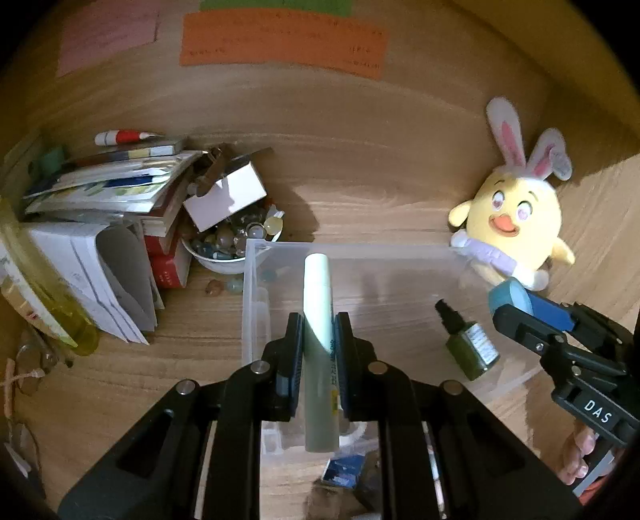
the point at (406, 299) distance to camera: 27 cm
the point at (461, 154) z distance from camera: 29 cm
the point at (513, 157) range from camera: 26 cm
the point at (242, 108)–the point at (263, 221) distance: 12 cm
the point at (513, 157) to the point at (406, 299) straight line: 27 cm
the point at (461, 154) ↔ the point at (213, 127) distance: 33 cm
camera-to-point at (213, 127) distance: 21 cm
